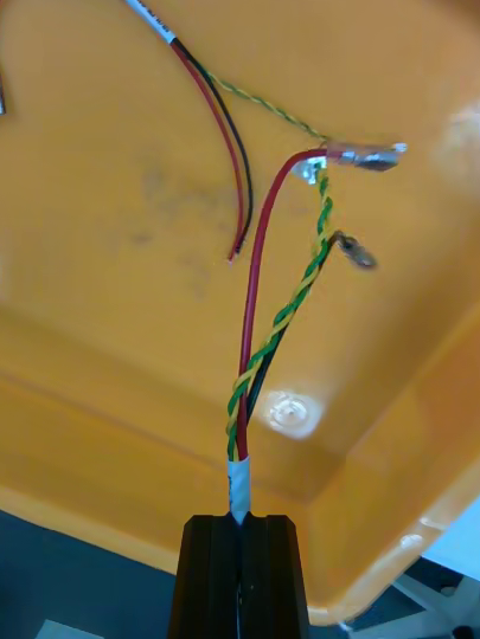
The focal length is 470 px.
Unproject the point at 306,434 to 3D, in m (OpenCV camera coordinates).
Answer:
(0.038, 0.067, 0.273)

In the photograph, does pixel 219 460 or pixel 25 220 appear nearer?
pixel 25 220

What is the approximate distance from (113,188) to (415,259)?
0.15 m

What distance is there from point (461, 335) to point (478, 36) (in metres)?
0.13

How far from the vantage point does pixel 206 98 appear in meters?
0.19

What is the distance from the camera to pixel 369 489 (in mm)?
251

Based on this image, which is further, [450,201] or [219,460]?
[219,460]

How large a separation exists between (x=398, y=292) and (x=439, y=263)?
2.3 centimetres

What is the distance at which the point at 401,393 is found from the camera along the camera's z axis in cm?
25.7

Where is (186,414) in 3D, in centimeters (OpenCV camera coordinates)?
(-3.0, 5.4, 26.9)

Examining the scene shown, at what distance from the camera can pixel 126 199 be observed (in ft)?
0.70

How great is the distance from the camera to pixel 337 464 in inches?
11.12

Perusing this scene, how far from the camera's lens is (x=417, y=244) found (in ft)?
0.72

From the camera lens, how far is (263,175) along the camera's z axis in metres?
0.21

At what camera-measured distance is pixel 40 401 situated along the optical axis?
264 mm

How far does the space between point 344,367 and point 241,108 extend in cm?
14.0

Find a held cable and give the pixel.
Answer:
[280,318]

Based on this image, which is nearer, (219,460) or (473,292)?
(473,292)
